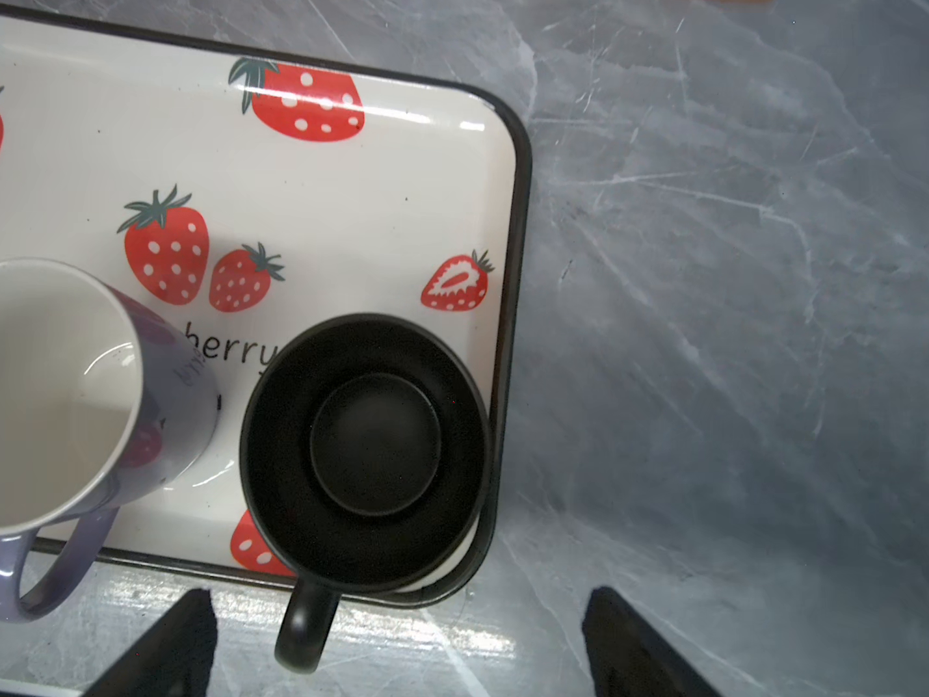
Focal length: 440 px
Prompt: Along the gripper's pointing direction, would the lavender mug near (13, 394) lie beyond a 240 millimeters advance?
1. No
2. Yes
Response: 1. No

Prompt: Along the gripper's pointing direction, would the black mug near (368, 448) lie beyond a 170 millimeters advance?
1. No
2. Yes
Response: 1. No

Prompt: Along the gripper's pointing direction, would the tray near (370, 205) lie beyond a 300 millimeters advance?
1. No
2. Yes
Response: 1. No

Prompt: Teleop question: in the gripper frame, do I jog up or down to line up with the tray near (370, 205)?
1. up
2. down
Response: 1. up

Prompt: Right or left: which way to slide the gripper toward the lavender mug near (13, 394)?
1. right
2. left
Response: 2. left

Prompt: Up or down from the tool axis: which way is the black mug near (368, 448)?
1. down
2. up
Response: 1. down

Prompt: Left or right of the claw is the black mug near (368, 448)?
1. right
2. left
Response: 2. left

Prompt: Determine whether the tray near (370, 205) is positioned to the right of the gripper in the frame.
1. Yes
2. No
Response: 2. No

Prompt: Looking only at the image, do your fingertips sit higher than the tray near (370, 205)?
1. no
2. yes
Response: 1. no

